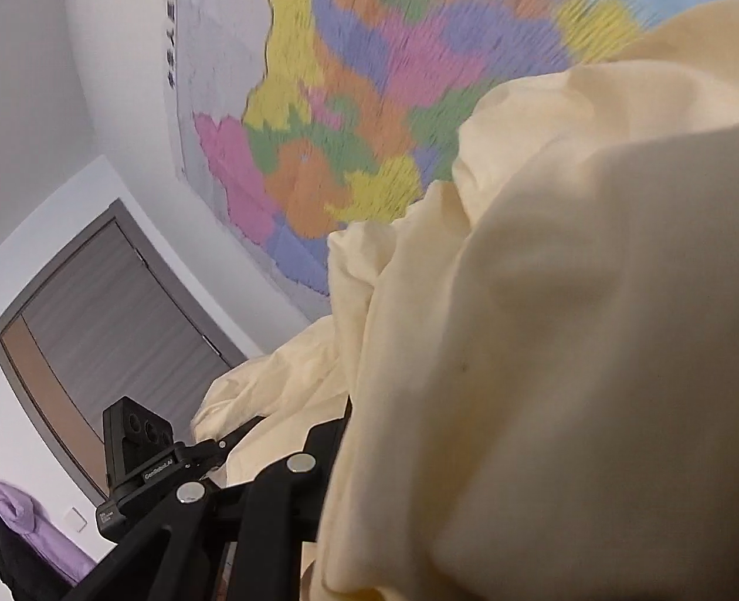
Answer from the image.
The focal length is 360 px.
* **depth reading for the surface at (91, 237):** 1265 mm
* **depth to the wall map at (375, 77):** 228 mm
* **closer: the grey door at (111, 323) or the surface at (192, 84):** the surface at (192, 84)
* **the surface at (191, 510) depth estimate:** 67 mm
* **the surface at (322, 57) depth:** 242 mm
